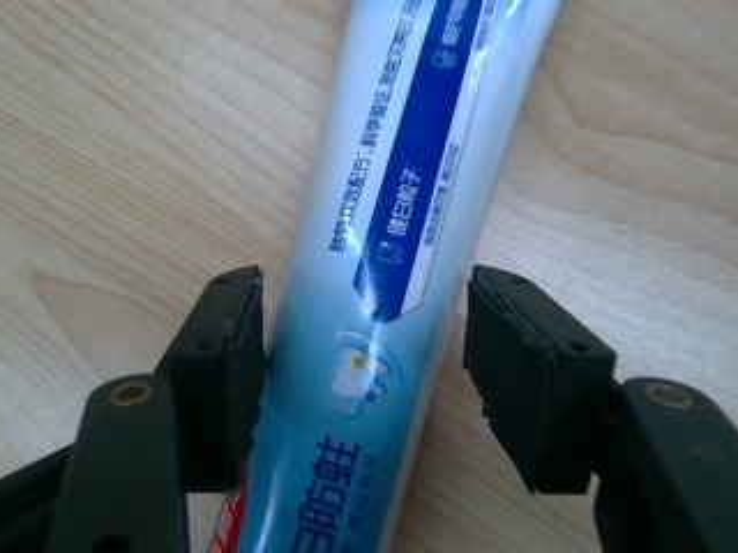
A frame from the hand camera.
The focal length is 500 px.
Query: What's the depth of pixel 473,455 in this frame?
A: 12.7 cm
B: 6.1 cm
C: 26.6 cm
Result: A: 12.7 cm
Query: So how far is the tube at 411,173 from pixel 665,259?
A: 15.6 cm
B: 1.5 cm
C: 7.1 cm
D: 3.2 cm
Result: C: 7.1 cm
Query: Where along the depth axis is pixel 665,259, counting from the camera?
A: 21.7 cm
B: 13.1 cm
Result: B: 13.1 cm
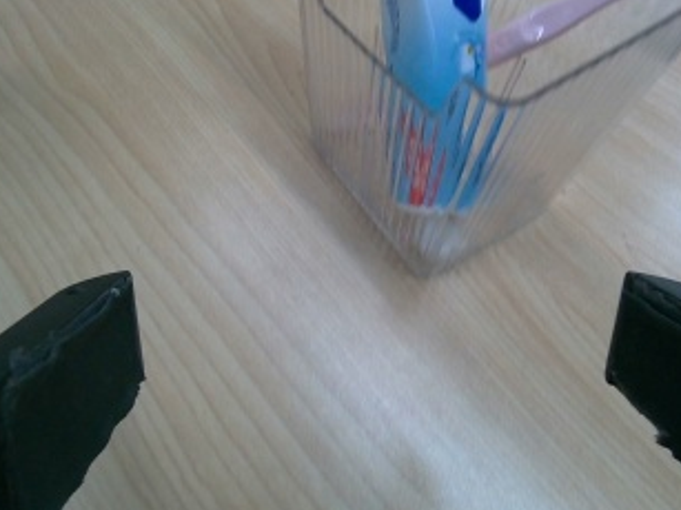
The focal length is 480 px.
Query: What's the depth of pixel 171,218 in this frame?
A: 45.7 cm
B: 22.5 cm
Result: B: 22.5 cm
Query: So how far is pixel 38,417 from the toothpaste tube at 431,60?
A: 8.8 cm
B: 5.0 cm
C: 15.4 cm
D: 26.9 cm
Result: C: 15.4 cm
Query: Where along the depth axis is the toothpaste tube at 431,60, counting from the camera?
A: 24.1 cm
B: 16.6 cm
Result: B: 16.6 cm
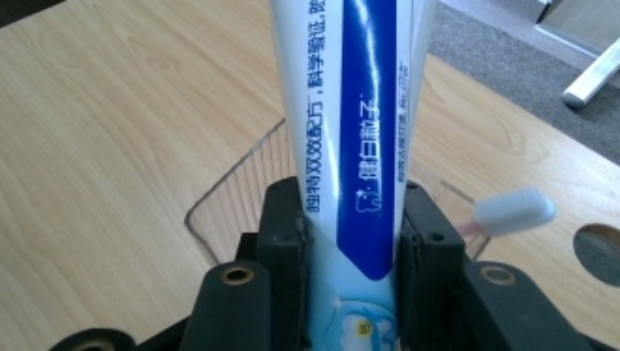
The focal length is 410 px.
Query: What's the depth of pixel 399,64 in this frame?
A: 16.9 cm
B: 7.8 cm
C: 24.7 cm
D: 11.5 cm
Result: B: 7.8 cm
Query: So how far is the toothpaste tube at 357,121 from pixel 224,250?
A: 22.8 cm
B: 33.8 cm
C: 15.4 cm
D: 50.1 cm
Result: A: 22.8 cm
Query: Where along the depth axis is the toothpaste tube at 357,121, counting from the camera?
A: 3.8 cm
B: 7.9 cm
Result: B: 7.9 cm
